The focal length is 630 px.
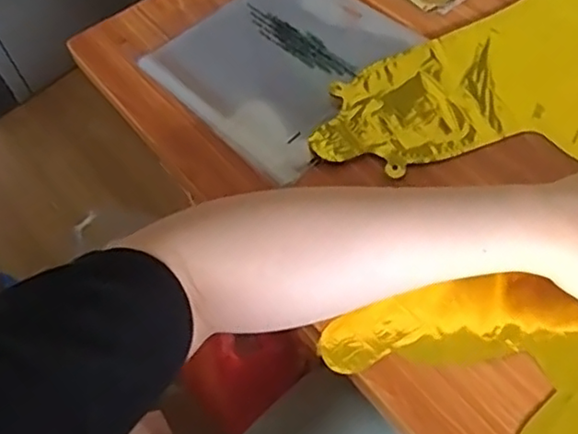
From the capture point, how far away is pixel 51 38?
168.2cm

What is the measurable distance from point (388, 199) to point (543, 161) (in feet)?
0.547

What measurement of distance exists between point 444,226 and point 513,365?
3.93 inches

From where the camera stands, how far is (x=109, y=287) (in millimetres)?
359

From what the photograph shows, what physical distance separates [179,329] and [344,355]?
111mm

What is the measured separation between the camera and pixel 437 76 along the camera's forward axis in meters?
0.536

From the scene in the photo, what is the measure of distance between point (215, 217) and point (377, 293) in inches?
4.52

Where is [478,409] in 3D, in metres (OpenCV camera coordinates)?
(0.117, 0.117, 0.397)

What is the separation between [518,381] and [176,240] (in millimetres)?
234

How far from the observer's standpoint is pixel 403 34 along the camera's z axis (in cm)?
58.6

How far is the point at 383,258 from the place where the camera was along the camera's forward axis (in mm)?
401

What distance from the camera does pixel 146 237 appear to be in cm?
41.3

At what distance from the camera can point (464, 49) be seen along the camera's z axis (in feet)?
1.779

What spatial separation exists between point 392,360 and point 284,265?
0.093m

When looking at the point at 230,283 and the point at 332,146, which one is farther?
the point at 332,146

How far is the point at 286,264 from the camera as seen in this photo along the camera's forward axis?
0.405 metres

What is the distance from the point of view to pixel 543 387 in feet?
1.309

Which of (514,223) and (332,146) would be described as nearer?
(514,223)

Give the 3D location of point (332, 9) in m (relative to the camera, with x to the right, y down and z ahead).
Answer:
(0.044, -0.208, 0.608)

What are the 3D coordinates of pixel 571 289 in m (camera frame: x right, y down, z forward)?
(0.180, 0.046, 0.398)
